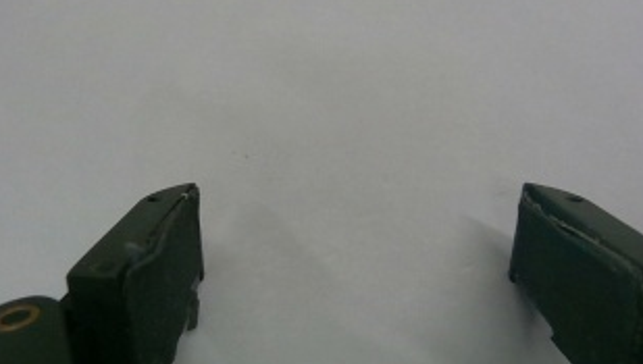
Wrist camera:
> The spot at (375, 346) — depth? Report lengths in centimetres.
around 9.9 cm
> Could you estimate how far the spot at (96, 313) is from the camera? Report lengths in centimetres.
around 6.2 cm
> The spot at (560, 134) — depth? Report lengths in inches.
around 5.0 in
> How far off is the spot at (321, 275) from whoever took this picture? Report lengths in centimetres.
around 10.7 cm
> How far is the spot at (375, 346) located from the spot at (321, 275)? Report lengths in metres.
around 0.020 m
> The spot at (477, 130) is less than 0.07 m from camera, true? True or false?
false
